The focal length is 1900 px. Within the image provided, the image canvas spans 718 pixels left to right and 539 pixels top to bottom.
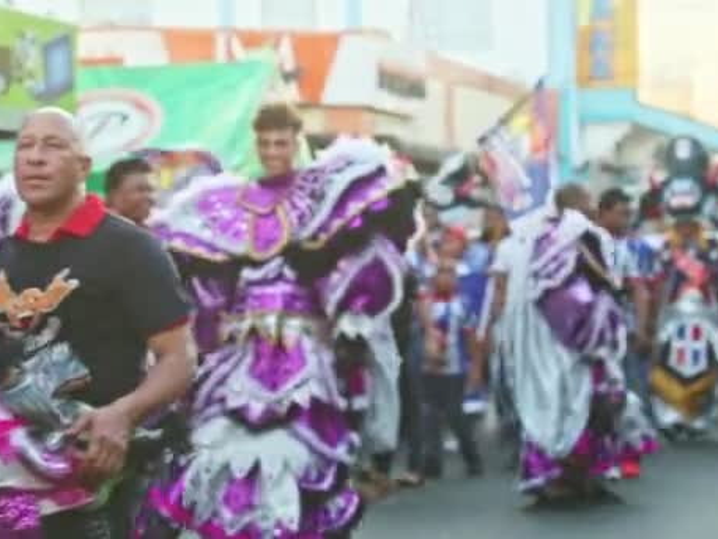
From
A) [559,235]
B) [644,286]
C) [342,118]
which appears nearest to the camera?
[559,235]

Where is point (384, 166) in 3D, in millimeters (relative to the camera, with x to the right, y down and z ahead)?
(88, -350, 6456)

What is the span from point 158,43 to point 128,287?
818 inches

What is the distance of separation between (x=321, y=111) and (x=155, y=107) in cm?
949

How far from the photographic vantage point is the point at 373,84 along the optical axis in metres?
23.9

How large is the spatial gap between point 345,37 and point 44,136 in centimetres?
1986

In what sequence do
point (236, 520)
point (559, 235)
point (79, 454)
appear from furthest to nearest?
point (559, 235), point (236, 520), point (79, 454)

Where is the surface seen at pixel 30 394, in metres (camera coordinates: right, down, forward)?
(-0.72, 0.27, 4.15)

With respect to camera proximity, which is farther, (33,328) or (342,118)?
(342,118)

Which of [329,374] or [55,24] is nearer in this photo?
[329,374]

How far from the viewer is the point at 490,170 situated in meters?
15.3

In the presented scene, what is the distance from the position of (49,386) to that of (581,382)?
587 cm

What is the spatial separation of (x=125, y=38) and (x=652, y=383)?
42.8ft

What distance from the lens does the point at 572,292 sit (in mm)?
9633

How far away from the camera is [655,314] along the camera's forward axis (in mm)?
13400

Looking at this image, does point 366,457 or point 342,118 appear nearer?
point 366,457

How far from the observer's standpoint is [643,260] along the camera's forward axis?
1331 centimetres

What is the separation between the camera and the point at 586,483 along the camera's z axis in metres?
9.94

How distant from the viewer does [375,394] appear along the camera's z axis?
22.2 feet

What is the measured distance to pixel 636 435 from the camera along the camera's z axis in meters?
11.1

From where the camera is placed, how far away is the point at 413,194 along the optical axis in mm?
6435

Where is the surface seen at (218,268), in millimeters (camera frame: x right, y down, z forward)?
(-470, -3, 6340)

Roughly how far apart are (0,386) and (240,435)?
2065 mm
